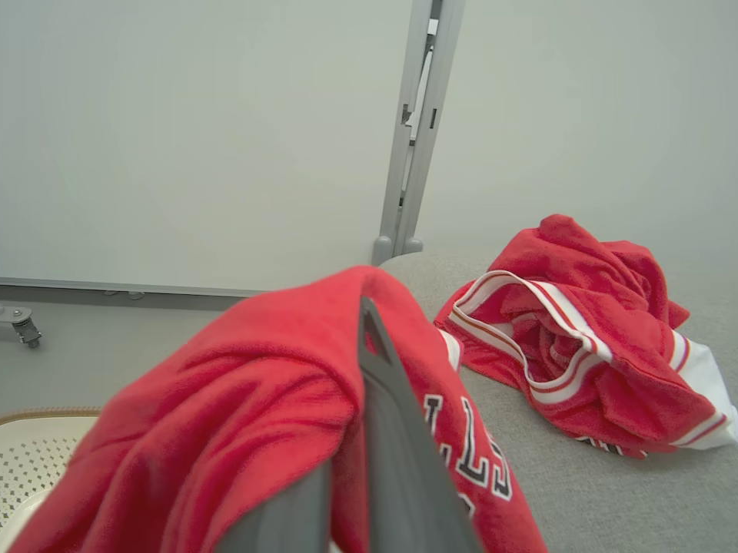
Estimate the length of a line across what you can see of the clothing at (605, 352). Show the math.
Physical size ~ 13.5 cm
Edges: (556, 425), (661, 270)
Size in the image = sqrt((661 - 556)**2 + (425 - 270)**2) = 187 px
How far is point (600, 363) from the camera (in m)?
0.246
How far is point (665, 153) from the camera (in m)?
0.736
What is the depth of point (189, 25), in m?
0.610
